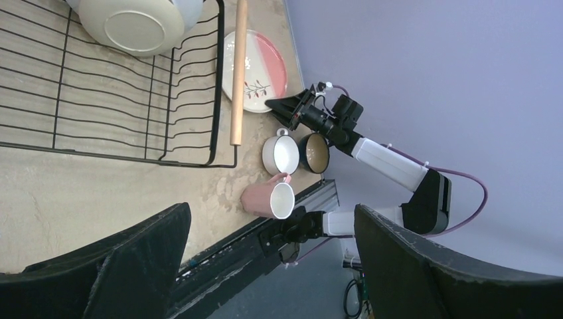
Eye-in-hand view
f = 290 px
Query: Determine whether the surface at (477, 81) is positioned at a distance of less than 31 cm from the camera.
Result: No.
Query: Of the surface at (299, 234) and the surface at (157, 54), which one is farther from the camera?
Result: The surface at (299, 234).
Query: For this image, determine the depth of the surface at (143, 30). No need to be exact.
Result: 45 cm.
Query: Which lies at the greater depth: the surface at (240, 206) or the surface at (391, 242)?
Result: The surface at (240, 206).
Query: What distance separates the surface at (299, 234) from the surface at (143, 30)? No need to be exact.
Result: 54 cm.
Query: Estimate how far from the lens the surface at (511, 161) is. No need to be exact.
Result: 67 cm.
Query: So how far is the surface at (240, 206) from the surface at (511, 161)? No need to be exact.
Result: 66 cm.
